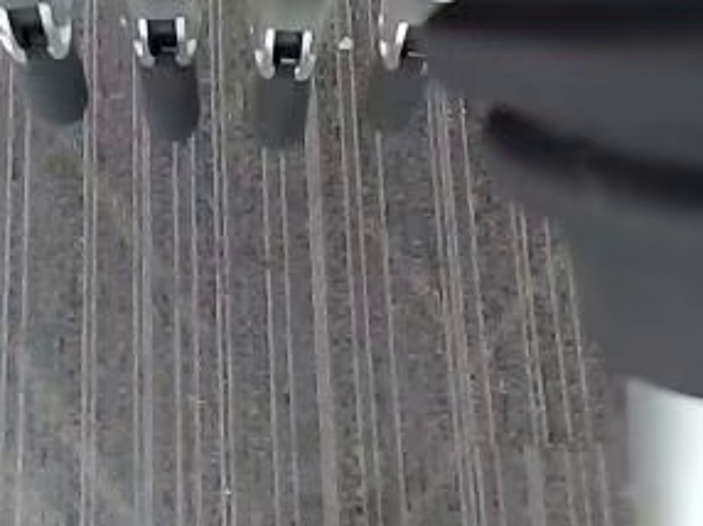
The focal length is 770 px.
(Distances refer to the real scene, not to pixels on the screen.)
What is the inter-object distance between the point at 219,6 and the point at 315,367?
34.3cm

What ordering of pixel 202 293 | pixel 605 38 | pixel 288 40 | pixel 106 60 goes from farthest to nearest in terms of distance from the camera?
pixel 106 60 → pixel 202 293 → pixel 288 40 → pixel 605 38

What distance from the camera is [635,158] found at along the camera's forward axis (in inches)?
2.69

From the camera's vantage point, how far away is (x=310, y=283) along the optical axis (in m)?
0.65

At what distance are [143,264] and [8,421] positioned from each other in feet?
0.56

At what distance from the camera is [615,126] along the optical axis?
0.223 feet

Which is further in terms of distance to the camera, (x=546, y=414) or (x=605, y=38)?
(x=546, y=414)

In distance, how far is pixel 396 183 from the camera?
680mm

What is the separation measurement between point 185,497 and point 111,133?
12.65 inches

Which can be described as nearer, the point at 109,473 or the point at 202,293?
the point at 109,473

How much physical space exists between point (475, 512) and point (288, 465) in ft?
0.50

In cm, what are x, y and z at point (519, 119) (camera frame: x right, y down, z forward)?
(1.6, -1.4, 7.8)

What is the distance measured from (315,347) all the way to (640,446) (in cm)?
55.4

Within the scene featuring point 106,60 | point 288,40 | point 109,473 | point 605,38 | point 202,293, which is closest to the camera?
point 605,38

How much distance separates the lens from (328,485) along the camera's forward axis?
612 millimetres

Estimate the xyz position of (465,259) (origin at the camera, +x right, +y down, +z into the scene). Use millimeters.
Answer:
(97, -2, 667)

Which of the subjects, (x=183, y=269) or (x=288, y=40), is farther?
(x=183, y=269)

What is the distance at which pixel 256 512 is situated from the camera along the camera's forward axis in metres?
0.60

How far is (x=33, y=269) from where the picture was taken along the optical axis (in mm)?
636

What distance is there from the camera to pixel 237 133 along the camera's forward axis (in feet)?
2.23

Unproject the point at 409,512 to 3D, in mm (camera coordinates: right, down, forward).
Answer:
(46, 200, 611)

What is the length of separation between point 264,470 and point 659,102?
1.917ft

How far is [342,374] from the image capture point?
24.98 inches
